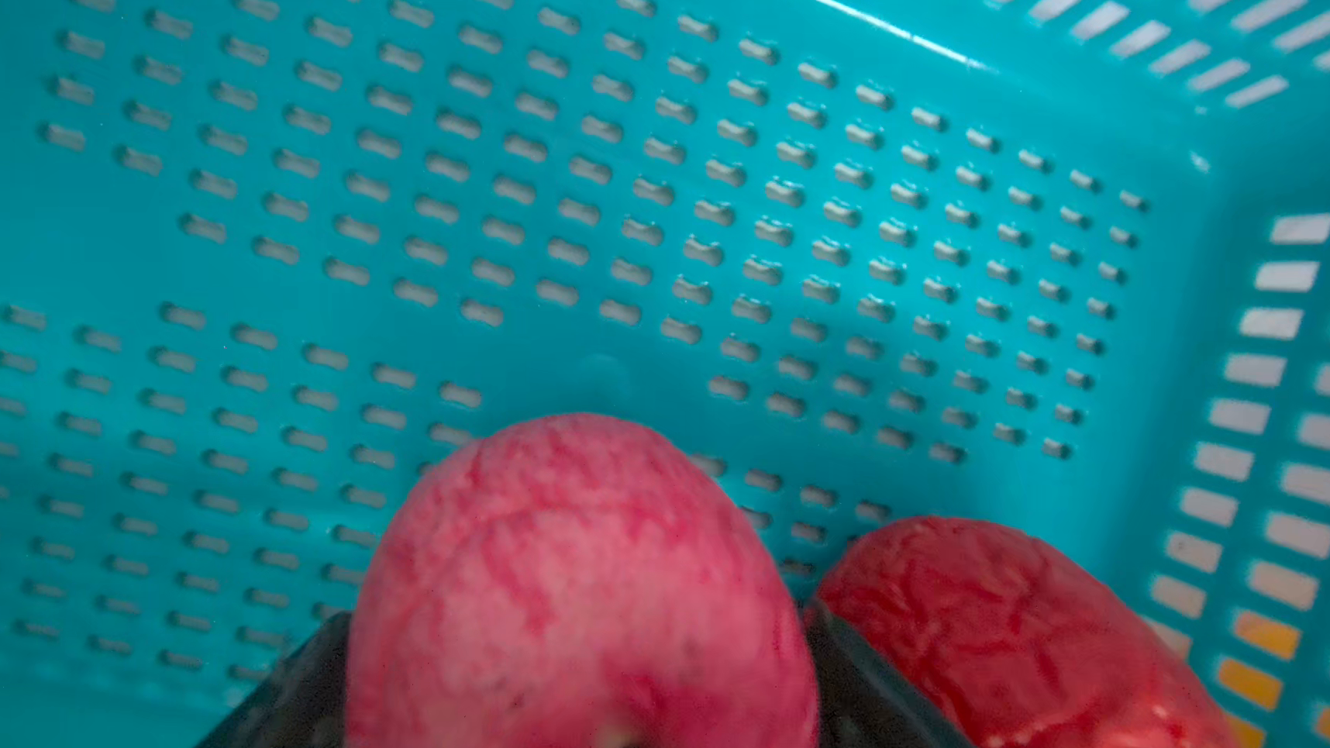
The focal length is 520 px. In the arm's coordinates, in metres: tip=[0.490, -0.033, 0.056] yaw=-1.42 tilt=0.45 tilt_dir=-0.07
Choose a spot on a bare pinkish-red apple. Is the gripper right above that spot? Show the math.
Bare pinkish-red apple: pixel (577, 575)
Where the gripper would land: (579, 568)
Offset right in the image ≈ -0.006 m
Offset up in the image ≈ 0.027 m
Image right, in the arm's axes = (cos(yaw), sin(yaw)) = (cos(-1.42), sin(-1.42)) = (0.150, -0.989)
Image up, in the arm's axes = (-sin(yaw), cos(yaw)) = (0.989, 0.150)
Move = offset right × image right + offset up × image up = -0.006 × (0.150, -0.989) + 0.027 × (0.989, 0.150) = (0.026, 0.010) m
Target = tip + move = (0.490, -0.033) + (0.026, 0.010) = (0.516, -0.023) m
Length of the move = √(0.026² + 0.010²) = 0.028 m
Lined up (within 0.02 m)? 0.028 ≥ 0.02, so no
